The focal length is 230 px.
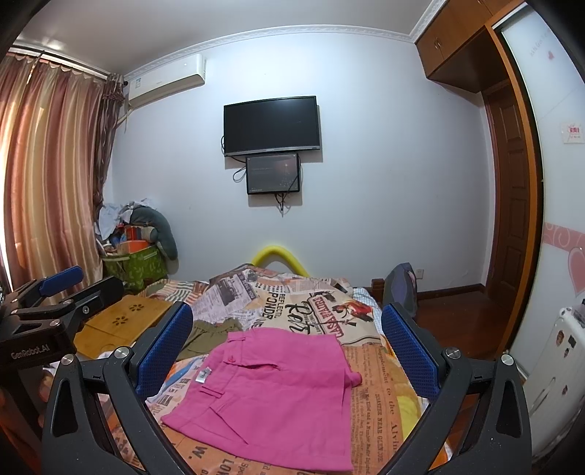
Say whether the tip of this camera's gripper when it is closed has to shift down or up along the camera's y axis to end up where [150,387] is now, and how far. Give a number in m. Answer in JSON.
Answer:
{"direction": "down", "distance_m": 0.018}

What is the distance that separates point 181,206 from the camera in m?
1.79

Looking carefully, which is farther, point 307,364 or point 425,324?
point 425,324

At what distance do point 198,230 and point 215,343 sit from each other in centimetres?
134.6

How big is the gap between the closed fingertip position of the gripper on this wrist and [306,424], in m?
0.32

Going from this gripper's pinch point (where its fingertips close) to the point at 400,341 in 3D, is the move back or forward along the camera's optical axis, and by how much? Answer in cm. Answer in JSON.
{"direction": "back", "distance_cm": 4.3}

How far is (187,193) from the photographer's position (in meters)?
1.76

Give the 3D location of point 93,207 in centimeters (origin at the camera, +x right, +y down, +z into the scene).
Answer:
(-181.1, -33.0, 153.8)

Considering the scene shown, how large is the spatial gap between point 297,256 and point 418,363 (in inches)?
67.59

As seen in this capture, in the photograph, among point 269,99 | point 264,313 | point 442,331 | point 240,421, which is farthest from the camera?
point 269,99

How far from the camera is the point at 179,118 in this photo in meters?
1.64

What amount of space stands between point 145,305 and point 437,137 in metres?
2.40

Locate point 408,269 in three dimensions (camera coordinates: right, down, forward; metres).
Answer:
(0.965, 0.210, 1.570)

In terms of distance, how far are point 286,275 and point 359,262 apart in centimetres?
92.8

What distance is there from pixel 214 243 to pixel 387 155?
1.58 m

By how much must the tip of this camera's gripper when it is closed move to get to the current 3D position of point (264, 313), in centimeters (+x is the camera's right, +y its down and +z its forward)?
(-8.0, 22.7, 67.4)

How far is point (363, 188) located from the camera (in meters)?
1.63

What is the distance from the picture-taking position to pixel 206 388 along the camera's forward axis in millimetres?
349

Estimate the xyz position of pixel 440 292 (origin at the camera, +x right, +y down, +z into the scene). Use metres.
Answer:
(1.462, 0.478, 1.729)

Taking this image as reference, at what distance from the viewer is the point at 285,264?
5.841 ft

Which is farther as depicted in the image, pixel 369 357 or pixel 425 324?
pixel 425 324

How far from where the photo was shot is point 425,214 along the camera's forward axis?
1.62 metres

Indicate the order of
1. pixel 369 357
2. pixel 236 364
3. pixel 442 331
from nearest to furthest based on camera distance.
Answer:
pixel 236 364
pixel 369 357
pixel 442 331

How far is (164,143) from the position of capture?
169.0 centimetres

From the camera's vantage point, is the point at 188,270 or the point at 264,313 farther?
the point at 188,270

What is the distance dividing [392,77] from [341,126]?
73.8 cm

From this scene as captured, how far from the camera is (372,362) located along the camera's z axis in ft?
1.58
